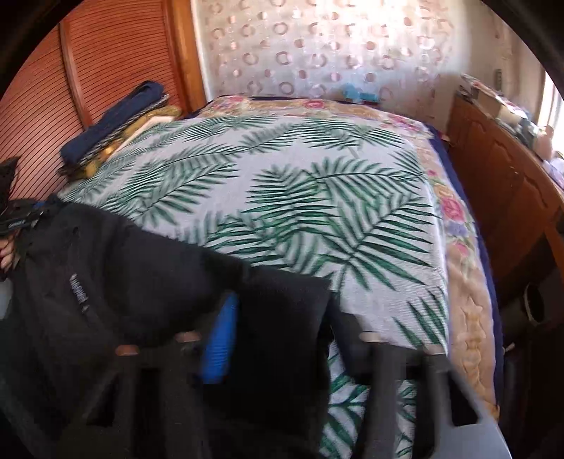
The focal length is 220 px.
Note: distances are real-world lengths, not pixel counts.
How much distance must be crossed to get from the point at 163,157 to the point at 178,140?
0.057 metres

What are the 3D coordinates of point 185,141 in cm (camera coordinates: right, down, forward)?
(-15.4, -16.2, 31.0)

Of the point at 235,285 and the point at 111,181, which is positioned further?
the point at 111,181

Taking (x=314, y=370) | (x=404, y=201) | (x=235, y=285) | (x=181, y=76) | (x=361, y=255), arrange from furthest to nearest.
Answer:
(x=181, y=76), (x=404, y=201), (x=361, y=255), (x=235, y=285), (x=314, y=370)

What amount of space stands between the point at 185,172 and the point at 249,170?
82 millimetres

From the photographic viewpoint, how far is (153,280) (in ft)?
0.434

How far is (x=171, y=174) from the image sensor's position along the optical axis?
244 millimetres

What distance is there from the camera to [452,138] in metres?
1.251

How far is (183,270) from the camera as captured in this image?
13.7 cm

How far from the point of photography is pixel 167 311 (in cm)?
12.1

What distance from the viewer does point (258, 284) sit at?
124 millimetres

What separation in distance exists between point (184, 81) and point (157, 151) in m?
1.221

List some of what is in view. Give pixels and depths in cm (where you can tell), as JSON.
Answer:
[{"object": "wooden sideboard", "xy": [511, 197]}, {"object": "shirt", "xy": [141, 282], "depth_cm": 13.2}]

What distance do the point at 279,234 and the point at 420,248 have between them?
0.116m

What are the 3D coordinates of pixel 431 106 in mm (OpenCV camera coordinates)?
(1248, -1129, 1286)

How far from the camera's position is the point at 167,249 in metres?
0.151

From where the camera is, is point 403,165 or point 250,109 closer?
point 403,165

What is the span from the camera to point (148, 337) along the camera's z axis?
11.0 cm
